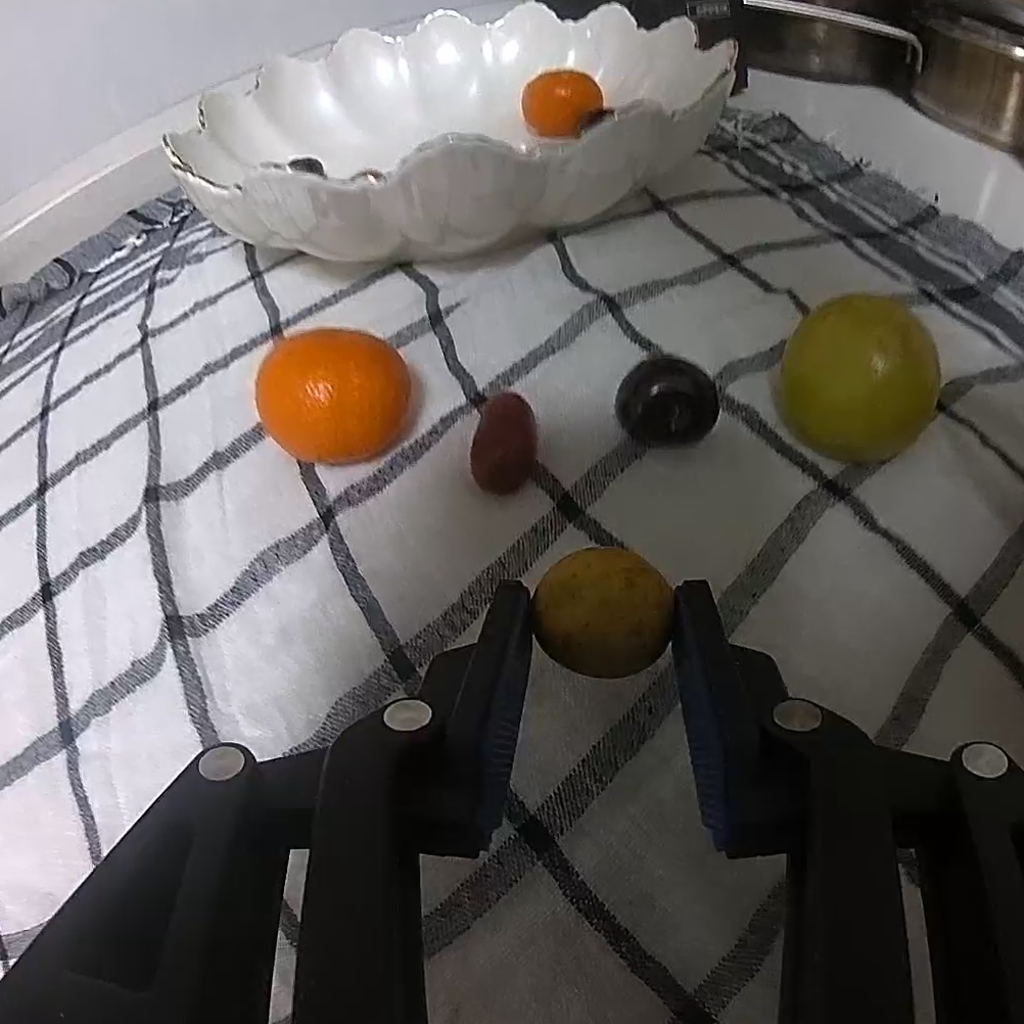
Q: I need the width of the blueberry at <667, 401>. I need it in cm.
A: Maybe 2.9 centimetres.
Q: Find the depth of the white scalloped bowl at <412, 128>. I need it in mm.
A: About 349 millimetres from the camera.
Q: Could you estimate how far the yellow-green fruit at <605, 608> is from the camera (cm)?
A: Maybe 10.9 centimetres.
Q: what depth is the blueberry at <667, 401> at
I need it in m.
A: That's 0.172 metres.
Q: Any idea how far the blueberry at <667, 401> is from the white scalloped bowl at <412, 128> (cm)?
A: 29.1 centimetres or so.
